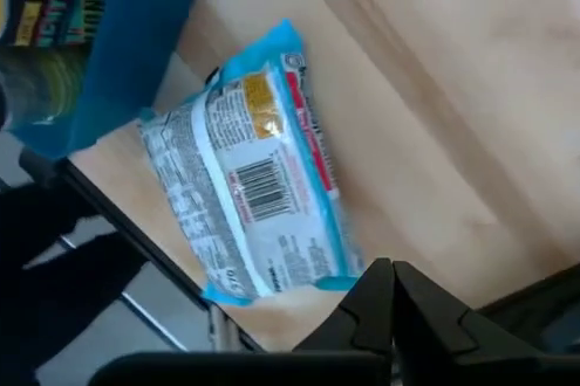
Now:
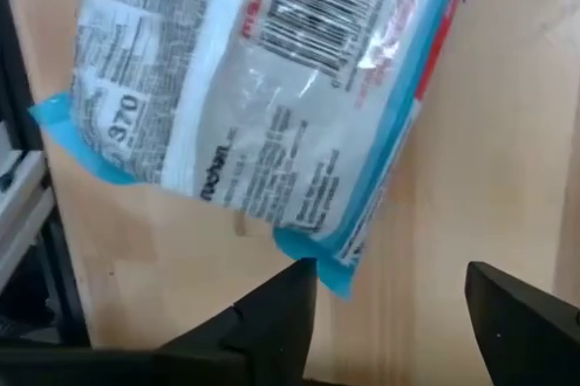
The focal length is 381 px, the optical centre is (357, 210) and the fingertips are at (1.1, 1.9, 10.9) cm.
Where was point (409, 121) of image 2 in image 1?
[333, 201]
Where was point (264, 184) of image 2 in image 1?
[295, 270]
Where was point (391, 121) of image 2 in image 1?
[324, 209]
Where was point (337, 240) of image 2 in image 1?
[342, 269]
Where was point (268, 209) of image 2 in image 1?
[304, 280]
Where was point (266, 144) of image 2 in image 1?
[284, 255]
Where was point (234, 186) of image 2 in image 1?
[285, 279]
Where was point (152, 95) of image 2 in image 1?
[235, 265]
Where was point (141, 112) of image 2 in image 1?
[236, 274]
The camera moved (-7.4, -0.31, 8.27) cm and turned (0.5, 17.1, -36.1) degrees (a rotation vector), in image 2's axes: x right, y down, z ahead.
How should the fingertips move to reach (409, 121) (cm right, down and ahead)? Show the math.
In image 1: (333, 201)
Lens distortion: small
Corrected for the turn = (333, 201) rotated by (-0.5, -17.1, 36.1) degrees = (231, 154)
Disparity in x = 231 - 409 = -178 px
Pixels from centre = 231 - 357 = -126 px
Depth = (focal length * move right - pixels from centre * move ahead) / disparity = (381 * (-7.4) - (-126) * 8.27) / (-178) = (-2819.4 - (-1042.02)) / (-178) = -1777.38 / (-178) = 10.0 cm
Right of the camera = (x - centre x) * depth / focal length = (409 - 357) * 10.0 / 381 = 1.4 cm
Down from the camera = (y - centre y) * depth / focal length = (121 - 210) * 10.0 / 381 = -2.3 cm
From the fingertips = (right, down, depth) - fingertips = (1.4, -2.3, 10.0) - (1.1, 1.9, 10.9) = (0.3, -4.2, -0.9) cm
Is that point where the fingertips would close? no
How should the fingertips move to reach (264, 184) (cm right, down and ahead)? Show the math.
In image 1: (295, 270)
Lens distortion: small
Corrected for the turn = (295, 270) rotated by (-0.5, -17.1, 36.1) degrees = (148, 189)
Disparity in x = 148 - 264 = -116 px
Pixels from centre = 148 - 357 = -209 px
Depth = (focal length * move right - pixels from centre * move ahead) / disparity = (381 * (-7.4) - (-209) * 8.27) / (-116) = (-2819.4 - (-1728.43)) / (-116) = -1090.97 / (-116) = 9.4 cm
Right of the camera = (x - centre x) * depth / focal length = (264 - 357) * 9.4 / 381 = -2.3 cm
Down from the camera = (y - centre y) * depth / focal length = (184 - 210) * 9.4 / 381 = -0.6 cm
From the fingertips = (right, down, depth) - fingertips = (-2.3, -0.6, 9.4) - (1.1, 1.9, 10.9) = (-3.4, -2.5, -1.5) cm
Is that point where the fingertips would close? no
